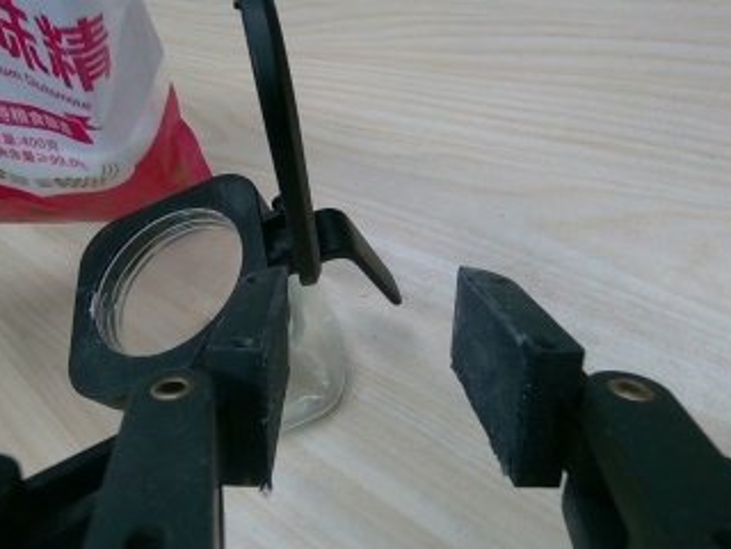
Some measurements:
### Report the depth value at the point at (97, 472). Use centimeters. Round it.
6 cm

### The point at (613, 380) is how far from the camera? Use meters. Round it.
0.07 m

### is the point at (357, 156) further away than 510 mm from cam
no

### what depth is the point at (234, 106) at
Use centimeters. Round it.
33 cm

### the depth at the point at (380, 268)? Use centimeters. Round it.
19 cm

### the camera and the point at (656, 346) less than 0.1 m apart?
no

